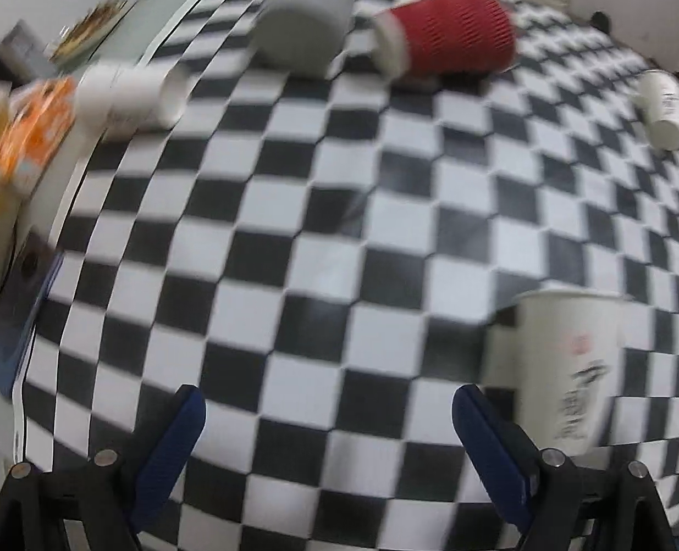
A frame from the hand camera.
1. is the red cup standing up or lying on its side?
lying on its side
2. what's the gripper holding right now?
nothing, it's empty
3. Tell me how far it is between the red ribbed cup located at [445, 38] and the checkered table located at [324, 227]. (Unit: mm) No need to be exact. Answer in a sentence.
The distance is about 203 millimetres.
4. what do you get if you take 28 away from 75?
47
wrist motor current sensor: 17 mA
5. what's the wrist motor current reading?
17 mA
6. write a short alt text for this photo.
a robot gripper reaches over a black and white checkered surface with several cups scattered around.
